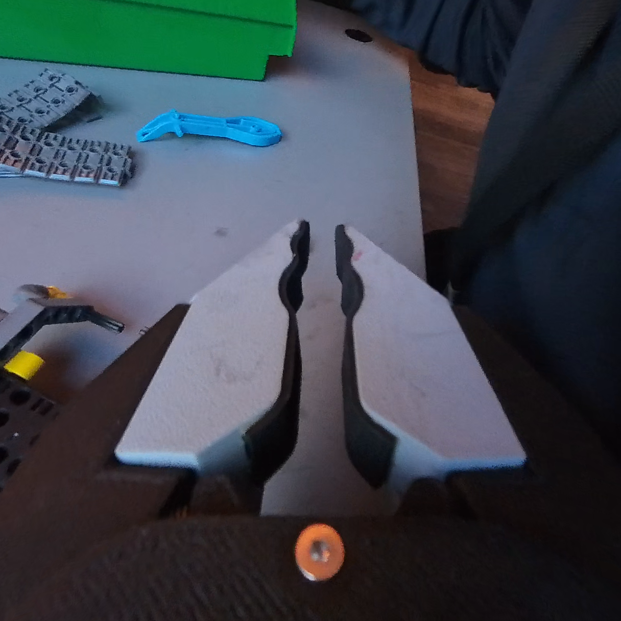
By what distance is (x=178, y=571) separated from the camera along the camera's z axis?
2.07 inches

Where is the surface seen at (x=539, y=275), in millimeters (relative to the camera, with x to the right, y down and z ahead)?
(115, -20, 200)

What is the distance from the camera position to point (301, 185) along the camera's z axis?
0.28 meters

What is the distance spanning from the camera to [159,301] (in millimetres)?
203

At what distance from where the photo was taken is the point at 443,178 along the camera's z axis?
151.6 centimetres

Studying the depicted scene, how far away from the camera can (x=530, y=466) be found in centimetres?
6.5

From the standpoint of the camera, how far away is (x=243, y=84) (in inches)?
13.36

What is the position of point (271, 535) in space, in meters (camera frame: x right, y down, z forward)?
(-0.005, 0.027, 0.055)

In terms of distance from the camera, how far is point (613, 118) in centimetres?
15.3

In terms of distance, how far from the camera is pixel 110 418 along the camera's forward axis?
0.242 ft

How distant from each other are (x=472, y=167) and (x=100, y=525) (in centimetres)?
179.4

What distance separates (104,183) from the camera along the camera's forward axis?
0.23m

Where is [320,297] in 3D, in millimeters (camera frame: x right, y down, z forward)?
(7, -9, 226)
